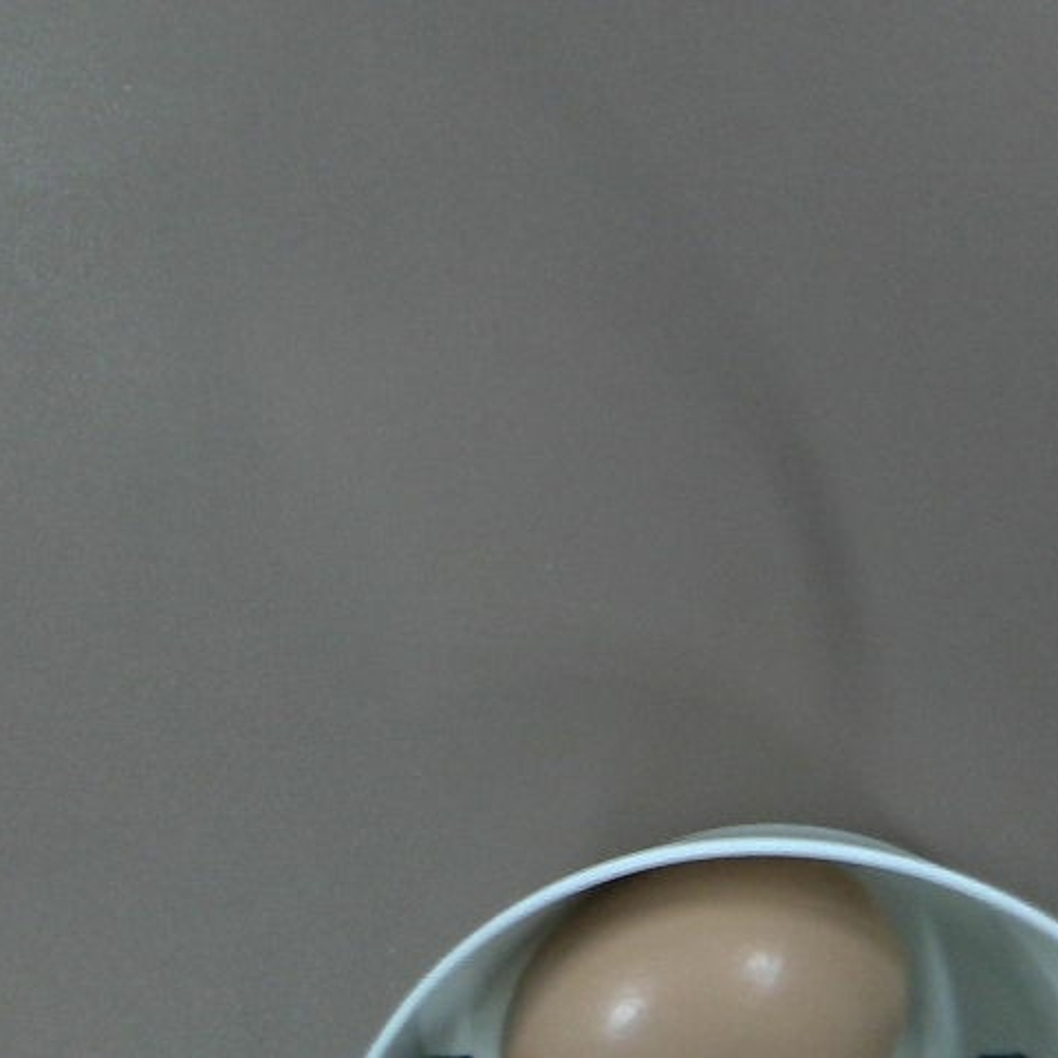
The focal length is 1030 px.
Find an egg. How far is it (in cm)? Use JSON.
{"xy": [761, 957], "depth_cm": 13.3}
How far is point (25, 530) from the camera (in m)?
0.184
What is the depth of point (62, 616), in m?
0.184
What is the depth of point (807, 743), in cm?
16.6
